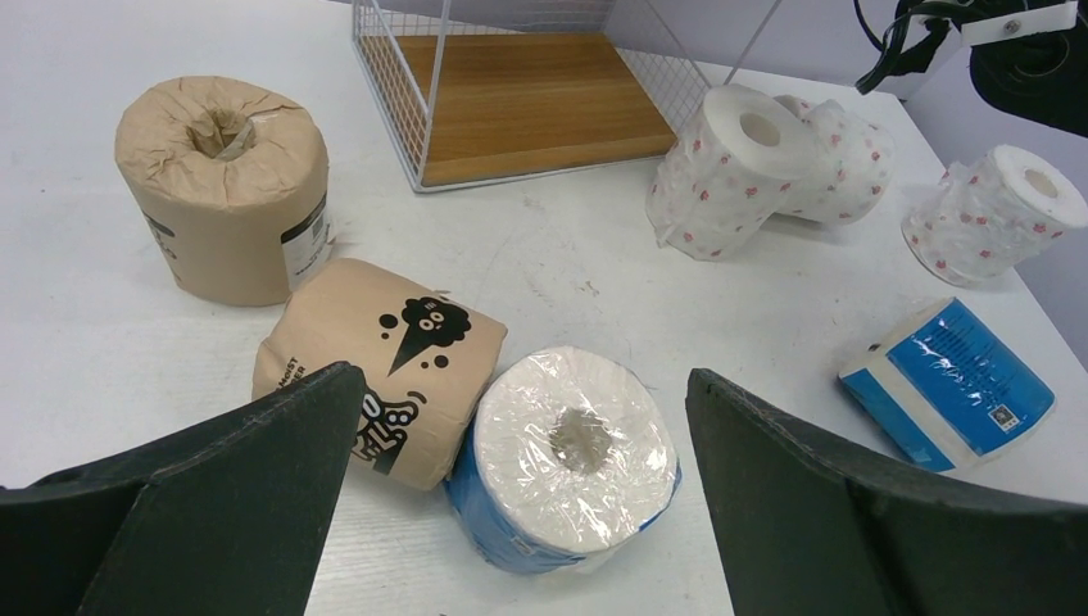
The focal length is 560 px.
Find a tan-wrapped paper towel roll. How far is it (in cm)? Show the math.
Location: (221, 154)
Opposite edges: (222, 77), (222, 302)
Span in pixels = 302 - 77 = 225 px
Physical span ~ 14.1 cm
Distance = focal length * physical span / span in pixels = 560 * 14.1 / 225 = 35.1 cm
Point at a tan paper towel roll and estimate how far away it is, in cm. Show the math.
Location: (365, 317)
Opposite edges: (280, 322), (471, 412)
Span in pixels = sqrt((471 - 280)**2 + (412 - 322)**2) = 211 px
Physical span ~ 11.0 cm
Distance = focal length * physical span / span in pixels = 560 * 11.0 / 211 = 29.2 cm
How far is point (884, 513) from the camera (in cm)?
6.3
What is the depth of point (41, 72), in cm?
42.8
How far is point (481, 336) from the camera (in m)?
0.320
